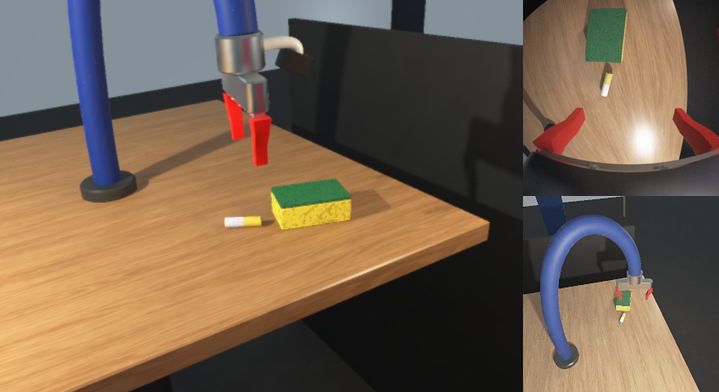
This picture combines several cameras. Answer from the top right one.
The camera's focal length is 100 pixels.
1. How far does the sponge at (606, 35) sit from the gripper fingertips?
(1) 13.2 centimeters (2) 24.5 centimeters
1
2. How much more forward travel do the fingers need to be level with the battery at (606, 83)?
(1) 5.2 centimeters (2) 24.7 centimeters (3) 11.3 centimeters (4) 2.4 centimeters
3
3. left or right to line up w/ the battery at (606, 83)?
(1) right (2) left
2
